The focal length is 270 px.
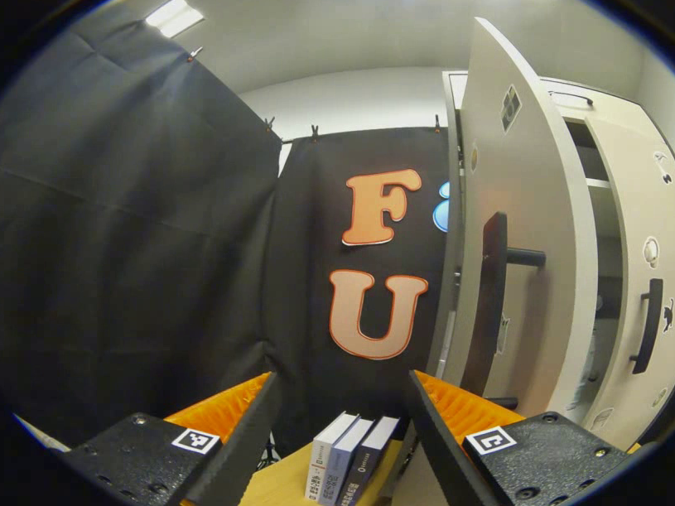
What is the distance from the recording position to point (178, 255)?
55.4cm

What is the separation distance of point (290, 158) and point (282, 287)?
0.61m

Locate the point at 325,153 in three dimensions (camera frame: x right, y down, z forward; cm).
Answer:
(-5.4, -46.4, 102.0)

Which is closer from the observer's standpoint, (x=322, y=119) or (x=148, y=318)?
(x=148, y=318)

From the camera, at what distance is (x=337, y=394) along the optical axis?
0.76 m

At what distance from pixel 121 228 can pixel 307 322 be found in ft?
2.10

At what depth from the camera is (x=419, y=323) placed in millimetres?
692

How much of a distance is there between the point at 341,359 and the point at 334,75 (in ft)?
8.01

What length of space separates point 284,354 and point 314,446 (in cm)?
49.0

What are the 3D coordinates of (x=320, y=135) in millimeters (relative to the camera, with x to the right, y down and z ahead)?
(-78, -595, 1073)

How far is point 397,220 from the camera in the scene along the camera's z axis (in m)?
0.81

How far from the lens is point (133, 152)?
0.41 meters

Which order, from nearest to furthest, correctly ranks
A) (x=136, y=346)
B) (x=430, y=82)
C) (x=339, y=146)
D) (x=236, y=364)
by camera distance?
(x=136, y=346) < (x=236, y=364) < (x=339, y=146) < (x=430, y=82)

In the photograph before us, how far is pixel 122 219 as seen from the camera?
40.7 cm

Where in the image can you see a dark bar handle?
(491, 301)

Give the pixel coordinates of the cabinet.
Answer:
[568, 118]

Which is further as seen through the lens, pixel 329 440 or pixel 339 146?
pixel 339 146

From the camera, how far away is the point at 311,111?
6.123ft

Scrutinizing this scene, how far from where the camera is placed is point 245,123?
78.9 cm
